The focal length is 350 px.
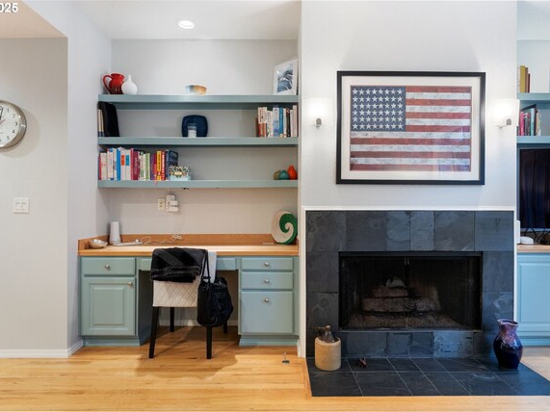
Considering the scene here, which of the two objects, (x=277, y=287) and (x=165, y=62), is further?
(x=165, y=62)

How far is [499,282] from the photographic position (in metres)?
2.70

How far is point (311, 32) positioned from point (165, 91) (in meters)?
1.55

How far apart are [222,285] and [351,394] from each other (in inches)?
45.6

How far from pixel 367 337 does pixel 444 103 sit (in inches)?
75.2

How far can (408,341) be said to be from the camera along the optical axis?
271cm

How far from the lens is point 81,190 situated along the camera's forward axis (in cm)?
294

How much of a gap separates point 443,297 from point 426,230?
24.4 inches

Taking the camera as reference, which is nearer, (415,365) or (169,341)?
(415,365)

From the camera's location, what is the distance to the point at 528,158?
3125 millimetres

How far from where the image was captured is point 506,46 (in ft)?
8.94

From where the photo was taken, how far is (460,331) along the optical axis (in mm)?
2711

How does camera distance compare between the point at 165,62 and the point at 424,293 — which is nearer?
the point at 424,293

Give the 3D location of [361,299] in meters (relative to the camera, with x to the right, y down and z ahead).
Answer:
(0.71, 0.77, 2.87)

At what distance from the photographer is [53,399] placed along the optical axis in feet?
7.15

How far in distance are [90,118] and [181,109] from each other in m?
0.80

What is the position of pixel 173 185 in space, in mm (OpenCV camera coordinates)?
(-896, -184, 3148)

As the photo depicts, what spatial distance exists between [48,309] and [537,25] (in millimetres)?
4744

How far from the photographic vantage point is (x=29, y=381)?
2.39 m

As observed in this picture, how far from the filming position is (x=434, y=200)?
2721 millimetres

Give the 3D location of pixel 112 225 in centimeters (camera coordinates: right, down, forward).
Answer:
(-151, 18, 331)
